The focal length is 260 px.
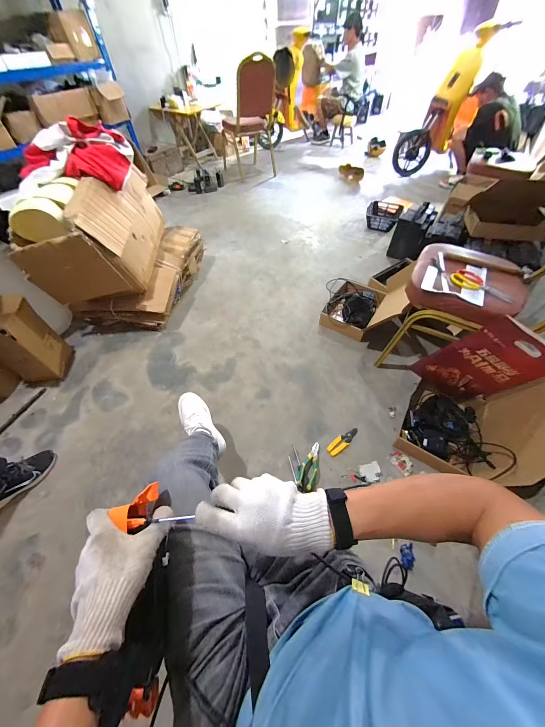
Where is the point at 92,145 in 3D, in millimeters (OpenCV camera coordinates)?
(-811, -983, 1172)

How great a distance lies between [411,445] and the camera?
104.2cm

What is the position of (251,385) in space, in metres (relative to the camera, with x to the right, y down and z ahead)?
(-0.106, 0.111, 1.313)

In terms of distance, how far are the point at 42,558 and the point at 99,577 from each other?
932 millimetres

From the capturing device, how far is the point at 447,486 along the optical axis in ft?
1.07

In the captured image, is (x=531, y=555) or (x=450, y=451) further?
(x=450, y=451)

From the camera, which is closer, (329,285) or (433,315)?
(433,315)

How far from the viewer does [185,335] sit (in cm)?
148.9

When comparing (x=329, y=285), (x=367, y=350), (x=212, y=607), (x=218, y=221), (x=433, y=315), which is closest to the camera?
(x=212, y=607)

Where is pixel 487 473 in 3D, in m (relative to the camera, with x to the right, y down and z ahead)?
(0.751, 0.385, 0.908)

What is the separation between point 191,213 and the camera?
2.38 m

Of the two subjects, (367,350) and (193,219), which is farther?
(193,219)

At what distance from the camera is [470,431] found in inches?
41.46

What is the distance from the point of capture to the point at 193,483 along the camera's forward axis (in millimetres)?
471

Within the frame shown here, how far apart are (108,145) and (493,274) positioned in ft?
5.90

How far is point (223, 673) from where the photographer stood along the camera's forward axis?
0.33m

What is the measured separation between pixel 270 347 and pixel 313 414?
17.99 inches

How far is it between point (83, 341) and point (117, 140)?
3.365 feet

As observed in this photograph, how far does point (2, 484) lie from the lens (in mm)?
960

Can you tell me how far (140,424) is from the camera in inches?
45.99

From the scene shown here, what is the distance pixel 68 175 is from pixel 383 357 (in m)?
1.65

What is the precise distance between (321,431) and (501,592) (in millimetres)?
925

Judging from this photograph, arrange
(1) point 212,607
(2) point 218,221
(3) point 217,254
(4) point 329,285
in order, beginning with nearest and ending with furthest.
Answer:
(1) point 212,607, (4) point 329,285, (3) point 217,254, (2) point 218,221
